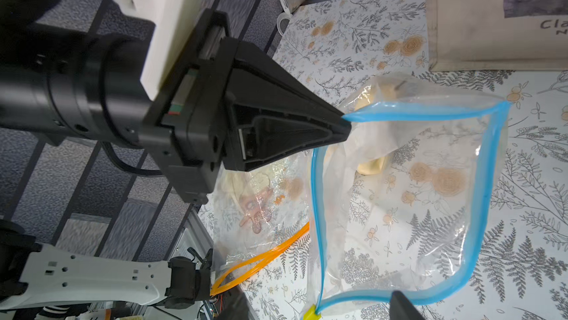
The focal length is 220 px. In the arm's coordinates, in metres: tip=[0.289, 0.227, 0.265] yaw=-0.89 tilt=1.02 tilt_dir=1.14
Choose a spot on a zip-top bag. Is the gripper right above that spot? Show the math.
Zip-top bag: pixel (424, 217)
Where the gripper would land: (434, 288)
Offset right in the picture ≈ 0.004 m
Offset up in the picture ≈ 0.084 m
Picture right, in the arm's axes = (cos(yaw), sin(yaw)) = (cos(-0.89), sin(-0.89)) = (0.629, -0.777)
Picture up, in the arm's axes = (-sin(yaw), cos(yaw)) = (0.777, 0.629)
Move = offset right * picture right + offset up * picture up = 0.004 * (0.629, -0.777) + 0.084 * (0.777, 0.629) = (0.068, 0.050) m
Goal = tip + move = (0.289, 0.227) + (0.068, 0.050) = (0.357, 0.277) m
Distance to move = sqrt(0.068^2 + 0.050^2) = 0.084 m
Lined up (within 0.02 m)? 0.084 >= 0.02, so no
